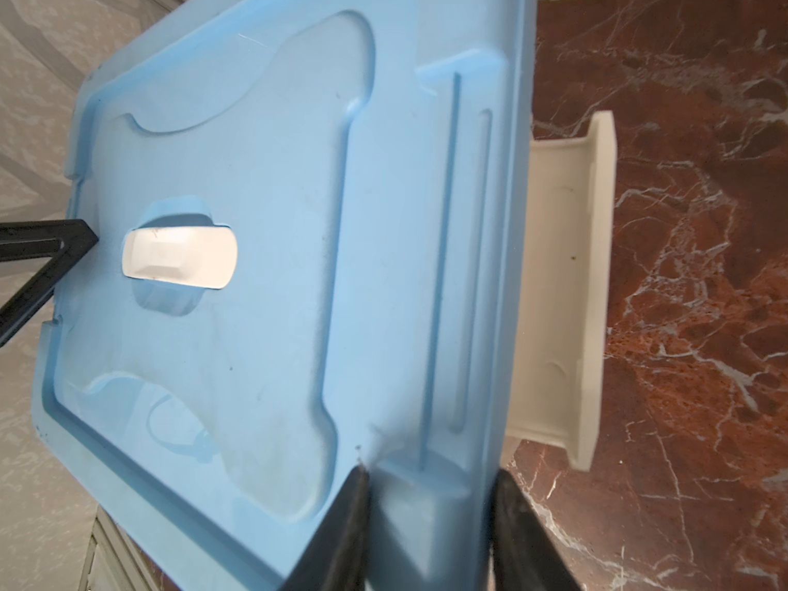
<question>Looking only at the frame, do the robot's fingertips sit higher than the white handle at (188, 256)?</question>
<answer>No.</answer>
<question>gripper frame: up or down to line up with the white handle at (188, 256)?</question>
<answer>You'd move up.</answer>
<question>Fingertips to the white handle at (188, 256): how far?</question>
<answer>Close to 5.2 inches.</answer>
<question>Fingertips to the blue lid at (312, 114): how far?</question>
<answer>Close to 4.5 inches.</answer>
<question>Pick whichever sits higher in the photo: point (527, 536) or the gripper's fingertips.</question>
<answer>In the photo, the gripper's fingertips appear higher than point (527, 536).</answer>
